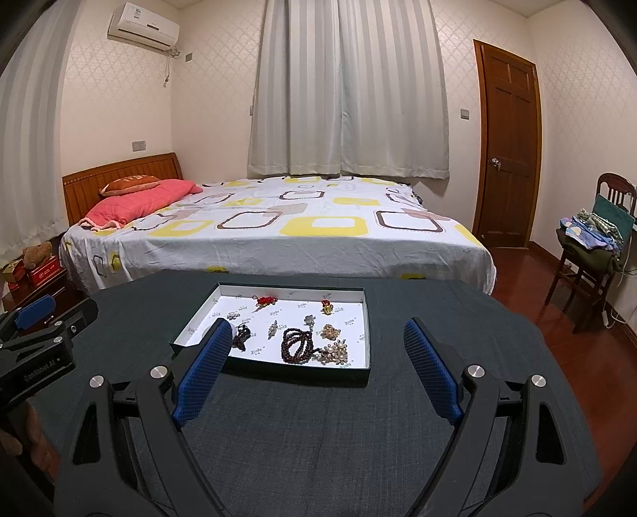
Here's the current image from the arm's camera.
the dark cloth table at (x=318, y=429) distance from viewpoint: 10.0 inches
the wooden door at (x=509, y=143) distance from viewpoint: 61.3 inches
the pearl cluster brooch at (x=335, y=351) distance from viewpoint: 14.5 inches
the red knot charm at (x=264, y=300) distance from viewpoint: 19.6 inches
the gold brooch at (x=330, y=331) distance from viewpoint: 16.6 inches
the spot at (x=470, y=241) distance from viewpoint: 25.1 inches
